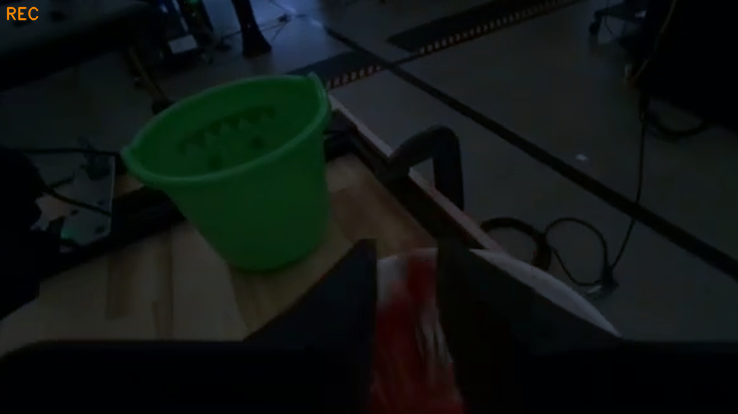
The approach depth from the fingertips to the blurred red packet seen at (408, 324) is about 77 mm.
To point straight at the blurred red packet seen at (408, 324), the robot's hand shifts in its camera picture down.
